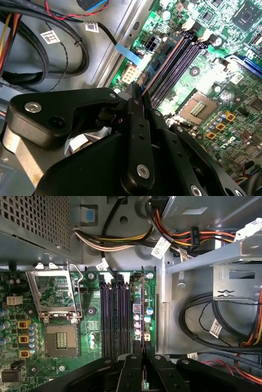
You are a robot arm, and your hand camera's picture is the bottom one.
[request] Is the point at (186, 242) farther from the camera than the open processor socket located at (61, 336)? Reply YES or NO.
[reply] NO
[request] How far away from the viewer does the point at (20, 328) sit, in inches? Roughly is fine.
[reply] It's about 8 in away.
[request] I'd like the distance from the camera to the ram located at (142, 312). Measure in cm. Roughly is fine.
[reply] Its depth is about 20 cm.
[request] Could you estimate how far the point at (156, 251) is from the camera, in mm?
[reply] 174 mm, roughly.
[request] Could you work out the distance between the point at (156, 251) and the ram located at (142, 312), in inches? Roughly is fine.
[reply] My estimate is 3 in.
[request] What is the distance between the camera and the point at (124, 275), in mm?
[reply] 183 mm.
